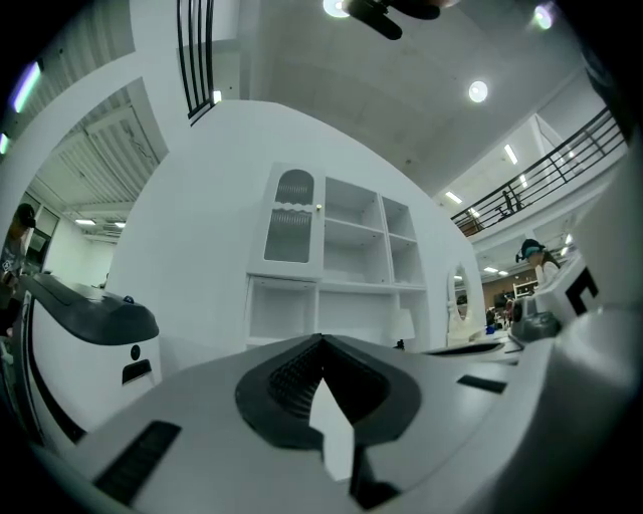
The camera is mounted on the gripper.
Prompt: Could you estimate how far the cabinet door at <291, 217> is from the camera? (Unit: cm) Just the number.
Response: 67.7

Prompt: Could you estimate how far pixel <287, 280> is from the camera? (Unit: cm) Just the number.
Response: 59.7

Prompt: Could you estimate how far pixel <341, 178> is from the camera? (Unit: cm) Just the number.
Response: 127.2

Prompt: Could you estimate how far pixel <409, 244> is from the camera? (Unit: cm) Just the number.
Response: 93.9

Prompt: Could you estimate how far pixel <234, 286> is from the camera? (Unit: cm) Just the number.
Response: 74.9

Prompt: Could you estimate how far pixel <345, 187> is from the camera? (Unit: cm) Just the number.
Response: 91.7

